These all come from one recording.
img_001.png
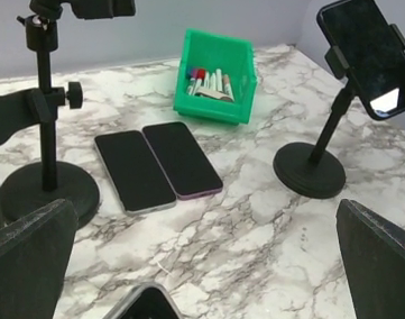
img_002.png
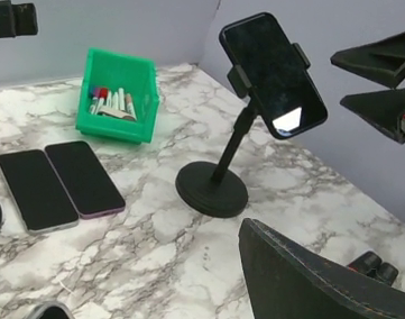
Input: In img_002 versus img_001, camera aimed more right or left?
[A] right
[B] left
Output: A
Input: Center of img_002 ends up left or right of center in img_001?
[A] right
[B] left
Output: A
